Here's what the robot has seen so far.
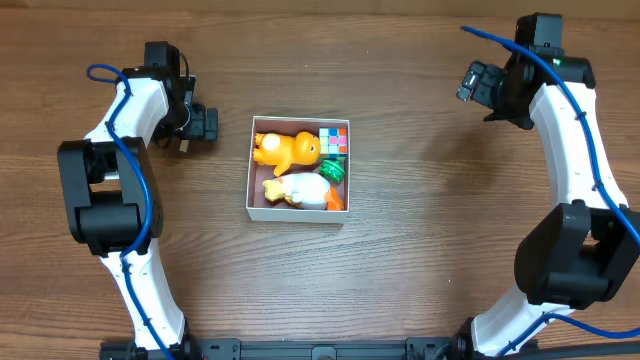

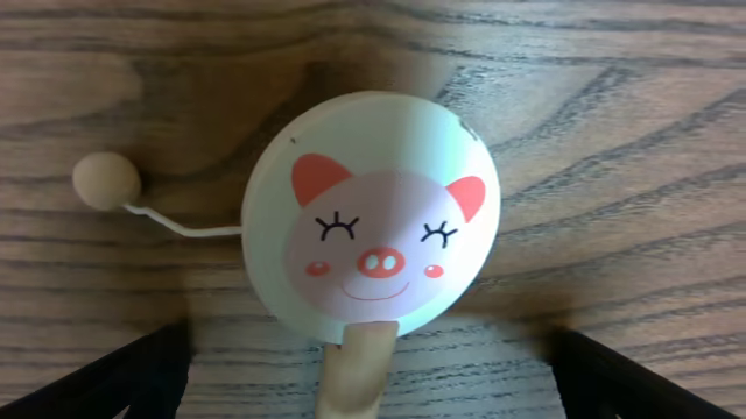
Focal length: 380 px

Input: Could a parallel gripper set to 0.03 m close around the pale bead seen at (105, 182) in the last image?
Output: yes
